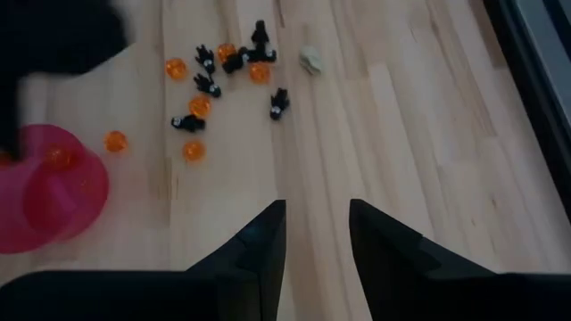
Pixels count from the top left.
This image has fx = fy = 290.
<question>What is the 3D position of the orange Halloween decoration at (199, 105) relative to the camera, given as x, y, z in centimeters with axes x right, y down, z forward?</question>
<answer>(-9.7, -6.2, 32.0)</answer>
